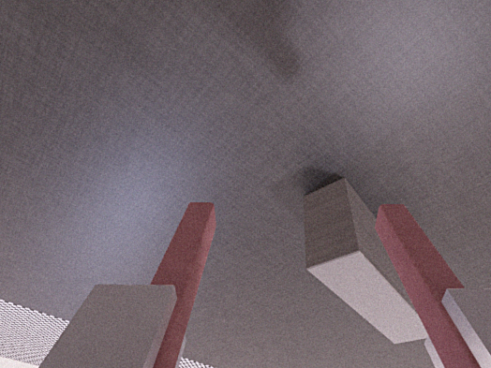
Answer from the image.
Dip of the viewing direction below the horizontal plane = 47 deg
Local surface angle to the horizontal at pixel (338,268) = 0 deg
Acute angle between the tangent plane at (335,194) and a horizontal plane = 90 deg
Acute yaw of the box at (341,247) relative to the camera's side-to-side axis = 49 deg
